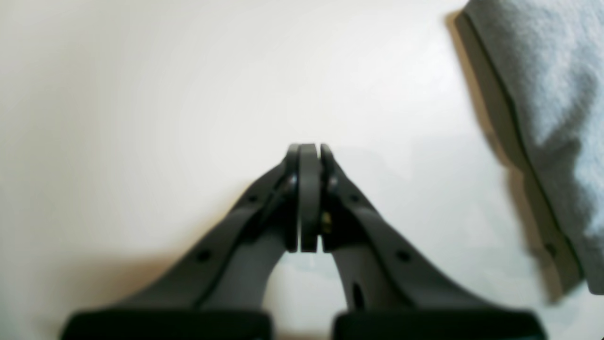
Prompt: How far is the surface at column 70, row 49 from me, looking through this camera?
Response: About 15.7 centimeters.

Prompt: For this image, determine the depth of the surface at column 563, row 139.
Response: About 12.3 centimeters.

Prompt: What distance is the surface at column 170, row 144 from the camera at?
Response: About 16.0 centimeters.

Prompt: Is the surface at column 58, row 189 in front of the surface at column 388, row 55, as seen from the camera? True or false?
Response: False.

